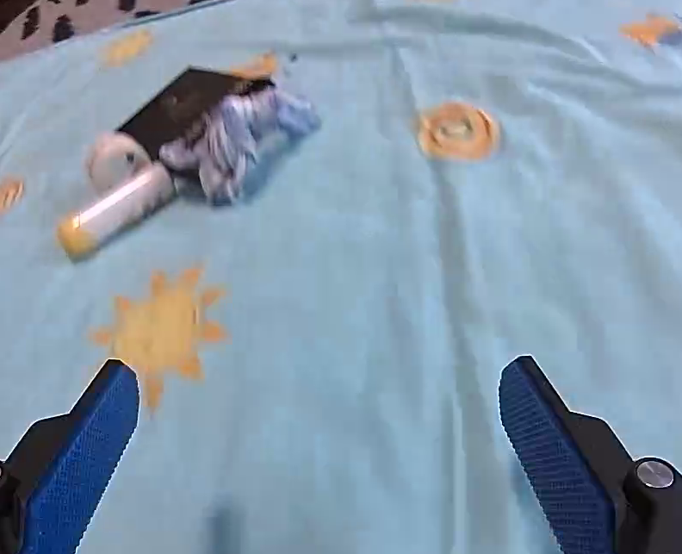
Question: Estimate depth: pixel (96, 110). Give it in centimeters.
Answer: Looks like 35.7 cm.

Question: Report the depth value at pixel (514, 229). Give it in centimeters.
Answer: Roughly 19.9 cm.

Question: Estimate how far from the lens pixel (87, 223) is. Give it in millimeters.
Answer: It's roughly 242 mm from the lens.

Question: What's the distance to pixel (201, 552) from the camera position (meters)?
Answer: 0.142 m.

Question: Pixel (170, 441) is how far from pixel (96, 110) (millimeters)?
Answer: Looks like 290 mm.

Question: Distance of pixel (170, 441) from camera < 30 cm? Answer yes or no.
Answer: Yes.

